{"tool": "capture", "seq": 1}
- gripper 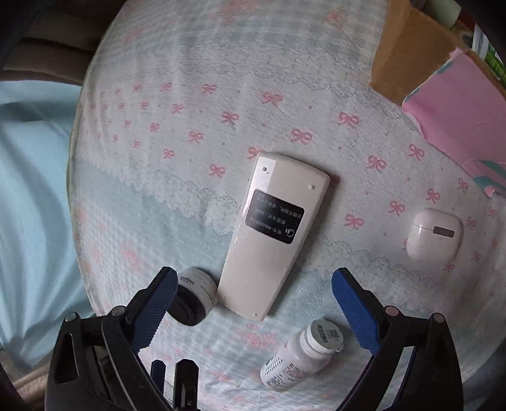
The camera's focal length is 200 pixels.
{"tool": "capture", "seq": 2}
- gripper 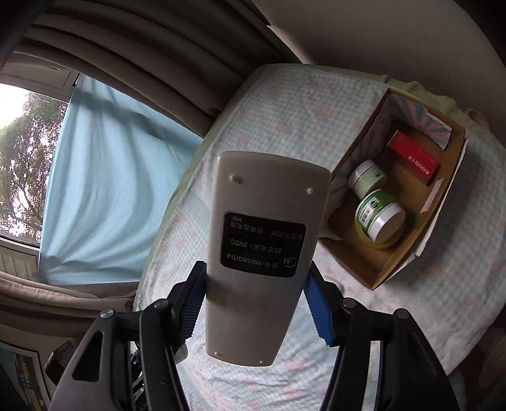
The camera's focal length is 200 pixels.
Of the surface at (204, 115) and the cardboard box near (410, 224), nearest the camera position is the cardboard box near (410, 224).
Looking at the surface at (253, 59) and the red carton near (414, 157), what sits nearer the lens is the red carton near (414, 157).
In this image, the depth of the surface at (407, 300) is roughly 9.6 in.
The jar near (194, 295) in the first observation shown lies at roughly 6.6 in from the camera.
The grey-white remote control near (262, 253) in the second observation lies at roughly 3.6 in from the camera.
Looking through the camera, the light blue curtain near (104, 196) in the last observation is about 29.8 in away.
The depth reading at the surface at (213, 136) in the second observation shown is 26.0 in.
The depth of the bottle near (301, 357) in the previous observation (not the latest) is 5.4 in.
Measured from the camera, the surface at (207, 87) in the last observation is 24.6 in away.
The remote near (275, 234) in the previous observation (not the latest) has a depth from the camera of 5.7 in.
